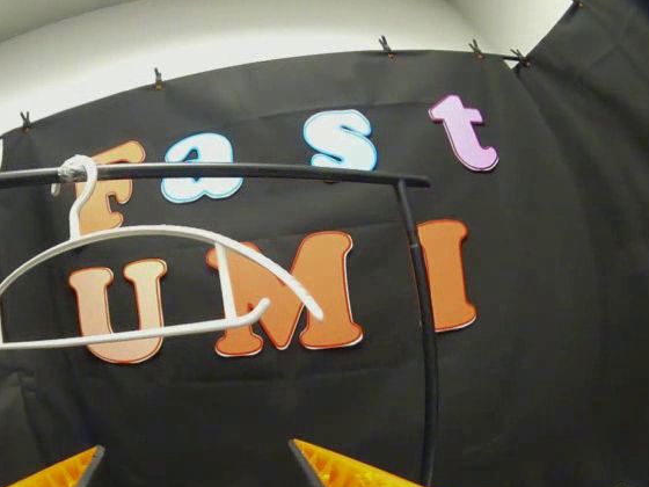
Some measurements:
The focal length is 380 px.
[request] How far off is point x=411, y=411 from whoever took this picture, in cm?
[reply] Looks like 88.5 centimetres.
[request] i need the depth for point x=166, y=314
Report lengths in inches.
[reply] It's roughly 36.0 inches from the lens.
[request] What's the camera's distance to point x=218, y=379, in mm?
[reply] 867 millimetres, roughly.
